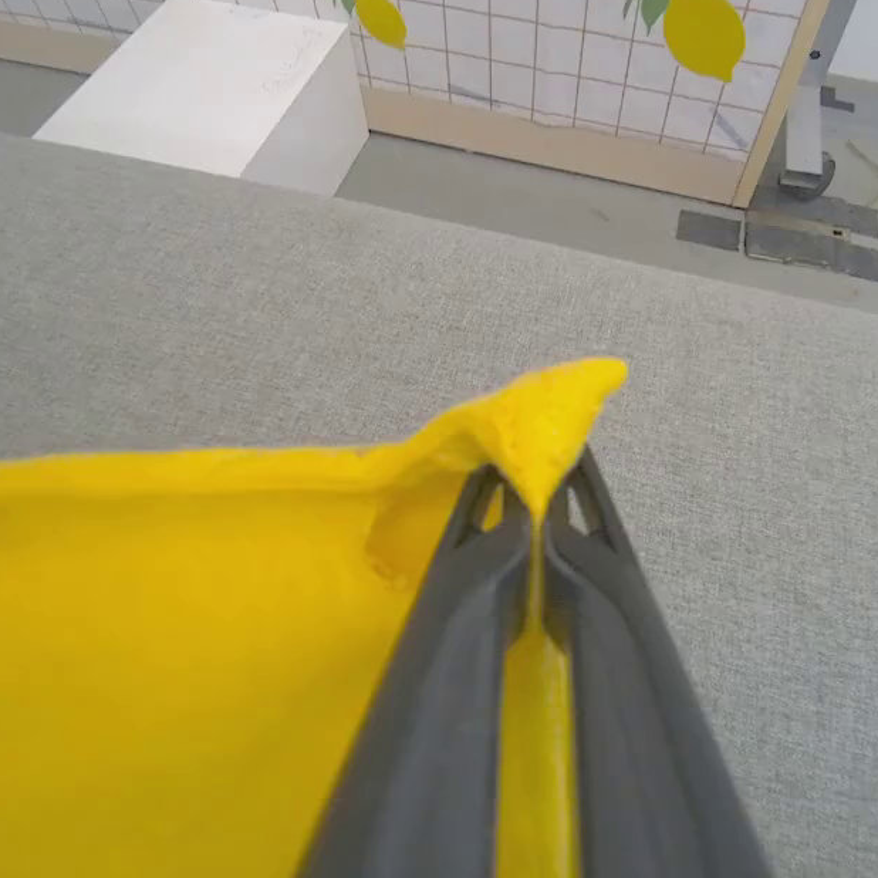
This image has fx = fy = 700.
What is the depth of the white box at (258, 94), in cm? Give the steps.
Physical span ~ 27.3 cm
Opposite edges: (103, 64), (364, 115)
Span in the image = sqrt((364 - 103)**2 + (115 - 64)**2) = 266 px
Depth = focal length * physical span / span in the image = 700 * 27.3 / 266 = 71.8 cm
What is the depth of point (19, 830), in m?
0.172
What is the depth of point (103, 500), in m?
0.214
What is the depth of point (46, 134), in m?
0.657
